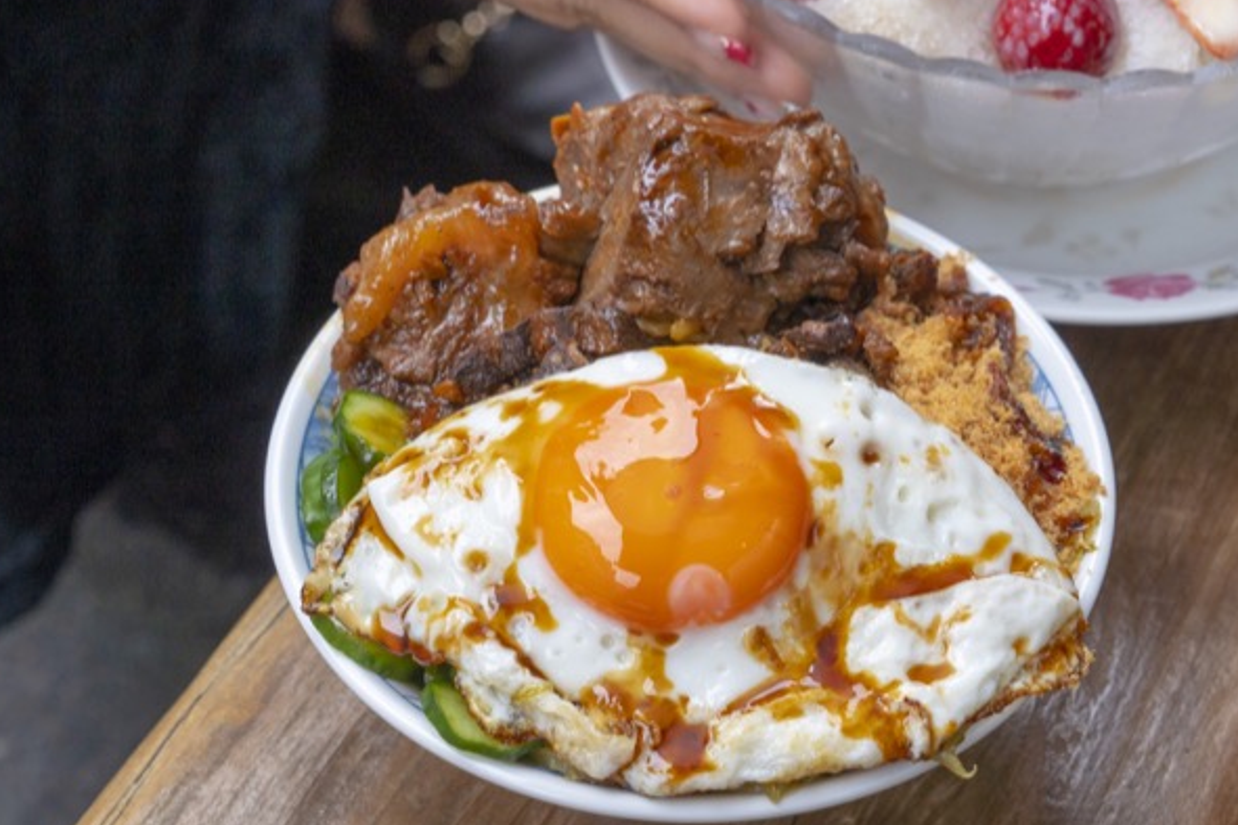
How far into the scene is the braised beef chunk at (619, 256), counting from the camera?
About 55.7 centimetres.

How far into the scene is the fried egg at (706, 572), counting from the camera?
About 50.9 centimetres.

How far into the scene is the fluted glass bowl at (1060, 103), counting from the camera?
About 61.9 centimetres.

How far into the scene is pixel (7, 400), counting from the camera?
About 79.9 centimetres.

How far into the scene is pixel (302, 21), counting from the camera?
About 80.5 centimetres.

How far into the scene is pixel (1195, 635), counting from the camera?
About 60.2 centimetres.

